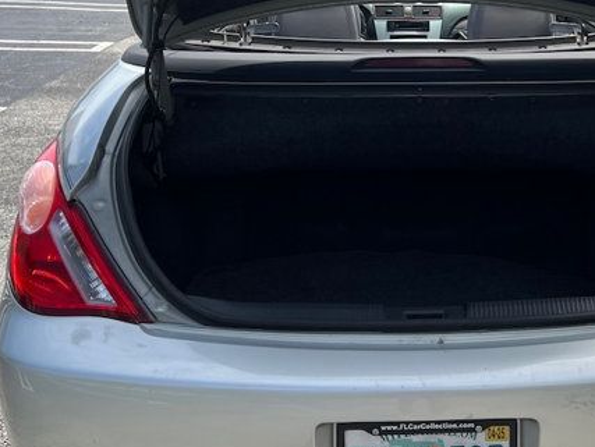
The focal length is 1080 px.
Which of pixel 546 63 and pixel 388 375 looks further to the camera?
pixel 546 63

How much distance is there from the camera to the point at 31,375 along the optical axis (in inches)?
82.4

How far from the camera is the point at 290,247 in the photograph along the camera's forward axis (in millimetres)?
3128

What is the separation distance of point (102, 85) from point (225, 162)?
0.43m

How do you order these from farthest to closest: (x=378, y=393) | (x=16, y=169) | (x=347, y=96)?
(x=16, y=169), (x=347, y=96), (x=378, y=393)

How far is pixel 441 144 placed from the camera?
303 centimetres

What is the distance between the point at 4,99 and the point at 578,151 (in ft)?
18.2

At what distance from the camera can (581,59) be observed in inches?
117

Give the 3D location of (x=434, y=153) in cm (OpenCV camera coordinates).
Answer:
(39, -20, 305)

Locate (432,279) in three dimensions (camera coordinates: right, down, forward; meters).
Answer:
(0.38, 0.16, 2.98)

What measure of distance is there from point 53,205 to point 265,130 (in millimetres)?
863

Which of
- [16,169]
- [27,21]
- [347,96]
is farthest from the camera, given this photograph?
[27,21]

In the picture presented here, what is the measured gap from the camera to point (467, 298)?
2.84 m

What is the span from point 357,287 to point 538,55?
87cm

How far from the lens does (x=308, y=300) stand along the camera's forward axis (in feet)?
9.52

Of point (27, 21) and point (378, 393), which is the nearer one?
point (378, 393)

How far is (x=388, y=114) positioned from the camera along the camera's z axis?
3.01 metres

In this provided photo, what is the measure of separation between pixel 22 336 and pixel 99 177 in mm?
380

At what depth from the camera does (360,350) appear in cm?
201

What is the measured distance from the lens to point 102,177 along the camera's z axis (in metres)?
2.35

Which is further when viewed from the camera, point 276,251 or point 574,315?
point 276,251

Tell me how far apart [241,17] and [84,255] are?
89 cm

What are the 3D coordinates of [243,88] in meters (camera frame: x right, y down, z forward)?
(-0.15, -0.37, 2.99)
